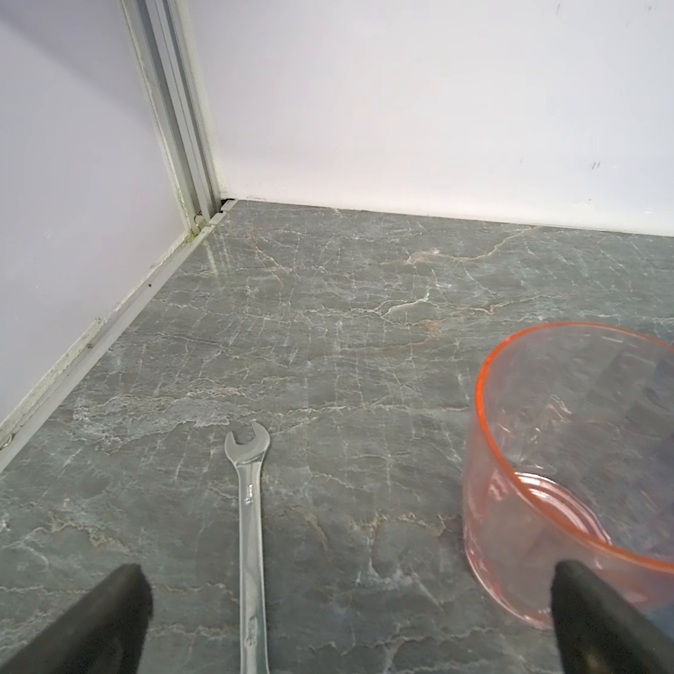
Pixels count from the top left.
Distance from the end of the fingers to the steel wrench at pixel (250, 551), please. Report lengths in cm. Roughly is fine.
11
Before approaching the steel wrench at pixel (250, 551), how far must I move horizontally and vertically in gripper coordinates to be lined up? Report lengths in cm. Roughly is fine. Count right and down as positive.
-4, 7
